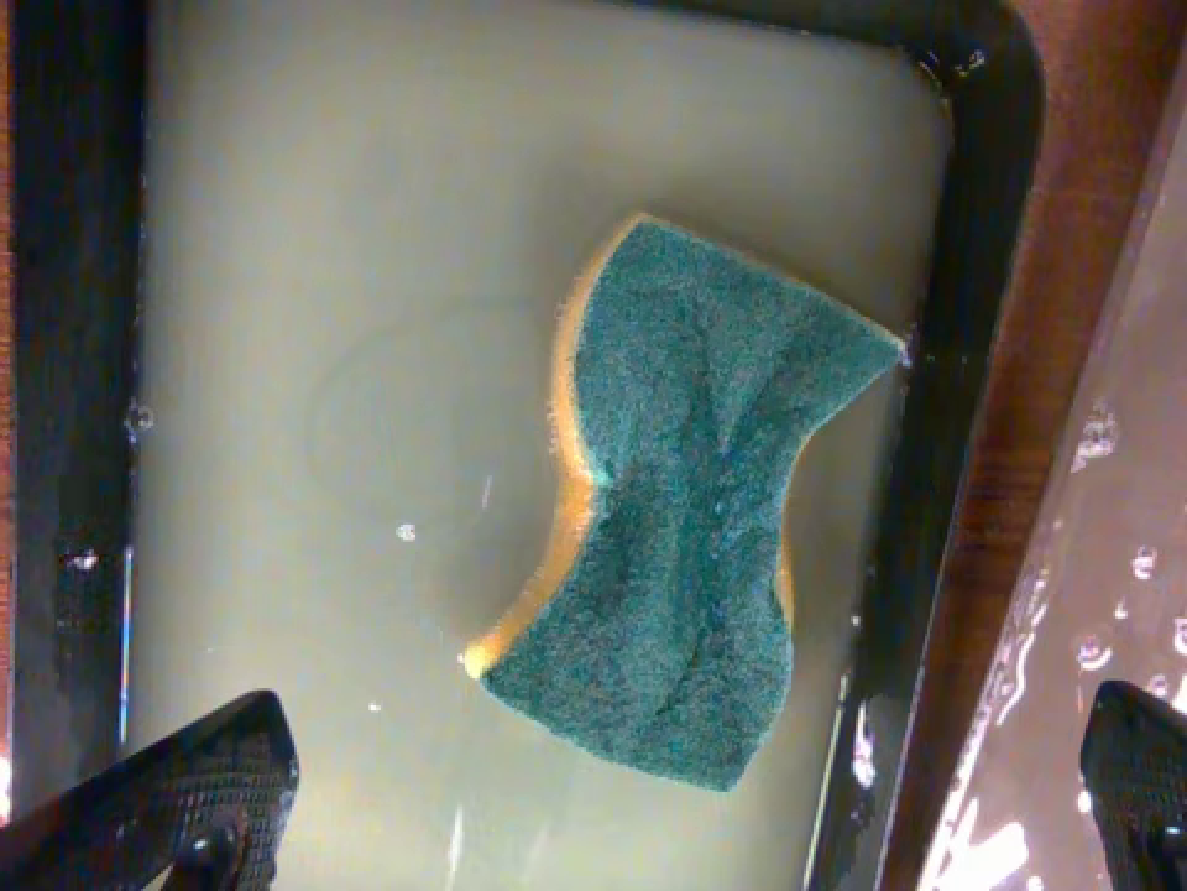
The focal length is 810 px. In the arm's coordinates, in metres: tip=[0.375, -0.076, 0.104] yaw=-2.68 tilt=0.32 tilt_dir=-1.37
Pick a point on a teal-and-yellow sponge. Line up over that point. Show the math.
Teal-and-yellow sponge: pixel (693, 496)
Where the gripper would land: (660, 544)
Gap right in the picture ≈ 0.008 m
Gap up in the picture ≈ 0.011 m
Picture right, in the arm's axes = (cos(yaw), sin(yaw)) = (cos(-2.68), sin(-2.68)) = (-0.895, -0.445)
Picture up, in the arm's axes = (-sin(yaw), cos(yaw)) = (0.445, -0.895)
Move = gap right · picture right + gap up · picture up = 0.008 · (-0.895, -0.445) + 0.011 · (0.445, -0.895) = (-0.002, -0.013) m
Goal = tip + move = (0.375, -0.076) + (-0.002, -0.013) = (0.373, -0.089) m
Distance to move = √((-0.002)² + (-0.013)²) = 0.013 m
Lined up to begin with (within 0.02 m)? 0.013 < 0.02, so yes
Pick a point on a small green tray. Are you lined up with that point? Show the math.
Small green tray: pixel (50, 372)
Where the gripper would land: (660, 544)
Gap right in the picture ≈ -0.120 m
Gap up in the picture ≈ 0.037 m
Picture right, in the arm's axes = (cos(yaw), sin(yaw)) = (cos(-2.68), sin(-2.68)) = (-0.895, -0.445)
Picture up, in the arm's axes = (-sin(yaw), cos(yaw)) = (0.445, -0.895)
Move = gap right · picture right + gap up · picture up = -0.120 · (-0.895, -0.445) + 0.037 · (0.445, -0.895) = (0.124, 0.020) m
Goal = tip + move = (0.375, -0.076) + (0.124, 0.020) = (0.499, -0.056) m
Distance to move = √(0.124² + 0.020²) = 0.126 m
Lined up (within 0.02 m)? 0.126 ≥ 0.02, so no
